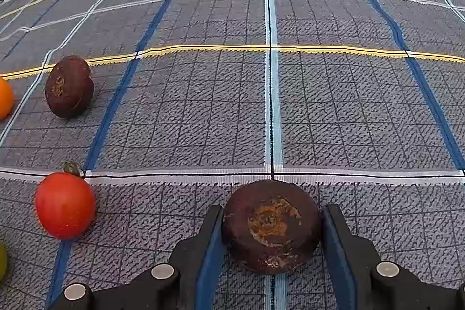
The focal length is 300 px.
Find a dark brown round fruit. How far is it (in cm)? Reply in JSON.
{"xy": [272, 225], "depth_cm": 10.5}
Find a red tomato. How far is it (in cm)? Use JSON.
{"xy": [63, 196], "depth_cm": 10.7}
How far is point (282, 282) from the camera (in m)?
0.11
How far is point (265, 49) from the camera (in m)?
0.21
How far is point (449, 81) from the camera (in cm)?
18.7
